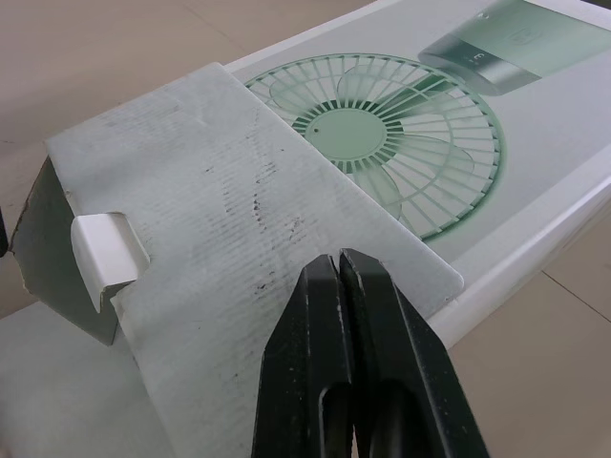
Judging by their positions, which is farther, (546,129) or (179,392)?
(546,129)

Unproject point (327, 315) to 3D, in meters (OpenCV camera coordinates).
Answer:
(0.004, 0.016, 0.075)

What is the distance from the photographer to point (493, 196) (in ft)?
0.378

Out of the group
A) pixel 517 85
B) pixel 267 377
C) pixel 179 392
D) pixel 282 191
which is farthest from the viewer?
pixel 517 85

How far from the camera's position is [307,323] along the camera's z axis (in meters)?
0.073

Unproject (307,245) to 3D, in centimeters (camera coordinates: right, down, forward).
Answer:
(0.1, 0.3, 11.1)

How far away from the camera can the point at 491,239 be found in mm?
106

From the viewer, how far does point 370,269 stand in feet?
0.290

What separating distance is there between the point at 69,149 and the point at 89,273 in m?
0.066

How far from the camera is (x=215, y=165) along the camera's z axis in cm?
13.5

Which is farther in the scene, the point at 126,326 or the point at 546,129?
the point at 546,129

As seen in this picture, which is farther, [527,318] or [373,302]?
[527,318]

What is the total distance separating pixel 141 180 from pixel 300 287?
0.080m

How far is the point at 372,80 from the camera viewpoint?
156mm

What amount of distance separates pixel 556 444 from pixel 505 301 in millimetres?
62

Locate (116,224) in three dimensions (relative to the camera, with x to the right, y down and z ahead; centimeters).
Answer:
(-6.1, -0.3, 12.1)

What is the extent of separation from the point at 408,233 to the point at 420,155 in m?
0.035

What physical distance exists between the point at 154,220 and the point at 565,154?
13.7 cm

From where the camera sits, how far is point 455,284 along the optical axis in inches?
3.83

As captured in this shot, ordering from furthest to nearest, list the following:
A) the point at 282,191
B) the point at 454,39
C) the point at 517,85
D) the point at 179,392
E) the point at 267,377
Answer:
the point at 454,39 > the point at 517,85 > the point at 282,191 > the point at 179,392 > the point at 267,377

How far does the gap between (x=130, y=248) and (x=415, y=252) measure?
0.085 m

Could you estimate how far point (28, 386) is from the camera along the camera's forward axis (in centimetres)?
17.8

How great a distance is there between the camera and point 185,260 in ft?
0.366
